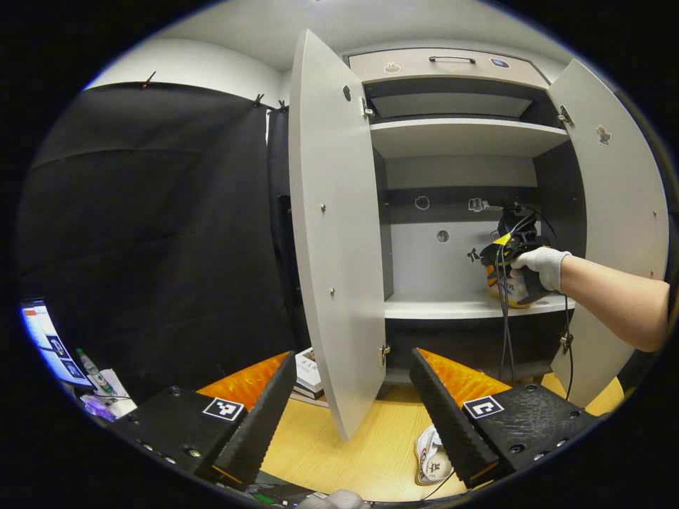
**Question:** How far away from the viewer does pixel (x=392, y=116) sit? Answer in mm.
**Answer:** Approximately 580 millimeters.

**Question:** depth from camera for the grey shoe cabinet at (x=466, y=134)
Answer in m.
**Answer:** Approximately 0.384 meters.

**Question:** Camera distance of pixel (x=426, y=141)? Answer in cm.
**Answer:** Approximately 46.0 centimeters.

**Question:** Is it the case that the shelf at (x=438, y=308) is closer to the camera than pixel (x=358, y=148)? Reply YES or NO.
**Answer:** NO.

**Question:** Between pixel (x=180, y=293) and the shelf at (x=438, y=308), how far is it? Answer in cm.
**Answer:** Approximately 87.5 centimeters.

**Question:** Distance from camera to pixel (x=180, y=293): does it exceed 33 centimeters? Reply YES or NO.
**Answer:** YES.

